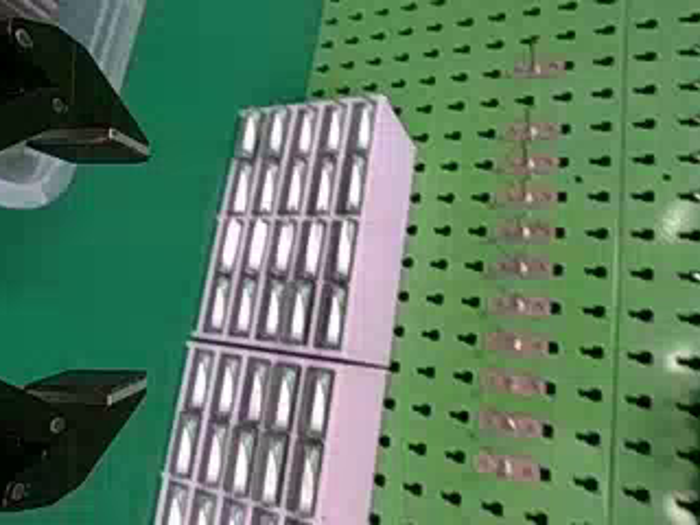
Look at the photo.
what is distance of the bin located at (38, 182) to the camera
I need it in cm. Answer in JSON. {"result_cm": 29.7}
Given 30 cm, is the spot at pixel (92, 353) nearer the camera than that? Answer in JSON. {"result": false}
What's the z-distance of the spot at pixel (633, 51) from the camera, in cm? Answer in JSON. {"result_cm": 63.9}
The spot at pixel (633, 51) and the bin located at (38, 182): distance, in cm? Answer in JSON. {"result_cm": 71.6}
